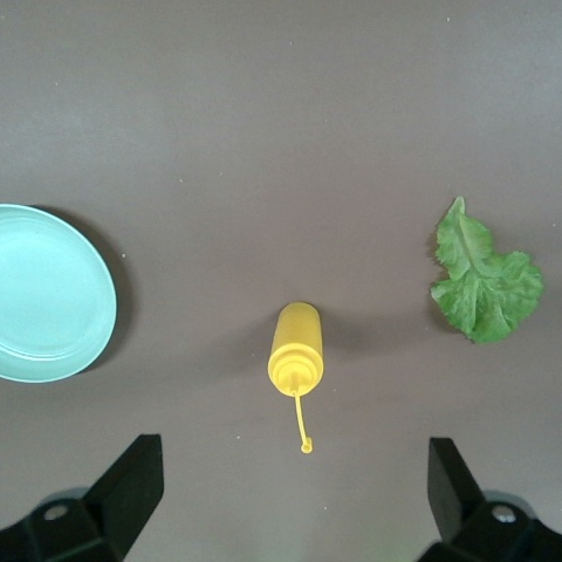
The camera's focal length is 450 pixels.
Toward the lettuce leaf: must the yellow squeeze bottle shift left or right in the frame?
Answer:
Right
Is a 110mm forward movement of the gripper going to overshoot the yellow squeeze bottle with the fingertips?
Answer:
No
